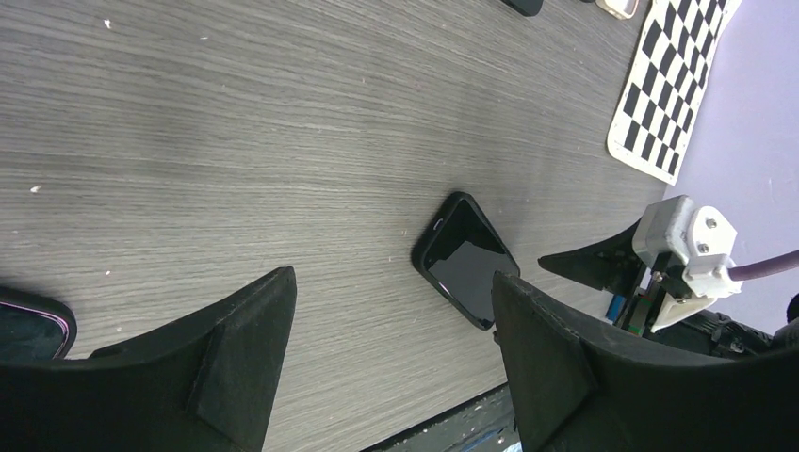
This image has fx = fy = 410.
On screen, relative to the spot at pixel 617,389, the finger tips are higher.
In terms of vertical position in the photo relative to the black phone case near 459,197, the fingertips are further down.
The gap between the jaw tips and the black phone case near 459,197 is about 195 millimeters.
